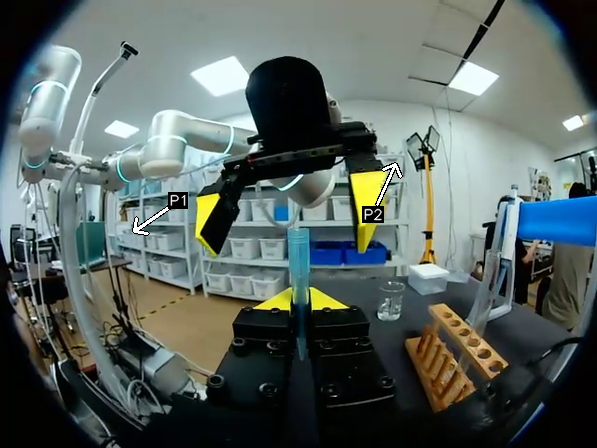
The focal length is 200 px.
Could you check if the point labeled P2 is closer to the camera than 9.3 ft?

Yes.

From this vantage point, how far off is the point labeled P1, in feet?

9.1 ft.

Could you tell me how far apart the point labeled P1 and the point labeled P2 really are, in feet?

14.2 ft.

